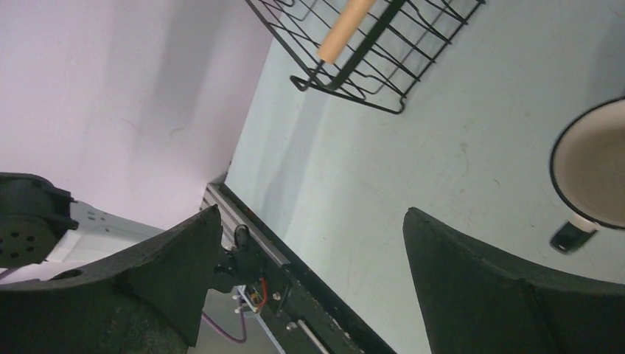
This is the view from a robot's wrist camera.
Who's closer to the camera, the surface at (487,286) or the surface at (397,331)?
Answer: It's the surface at (487,286).
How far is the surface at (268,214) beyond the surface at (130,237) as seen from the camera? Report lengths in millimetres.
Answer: That's about 209 mm.
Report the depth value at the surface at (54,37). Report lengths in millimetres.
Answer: Looks like 536 mm.
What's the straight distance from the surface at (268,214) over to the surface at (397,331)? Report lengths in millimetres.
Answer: 323 mm
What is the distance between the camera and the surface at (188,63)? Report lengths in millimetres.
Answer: The depth is 689 mm.
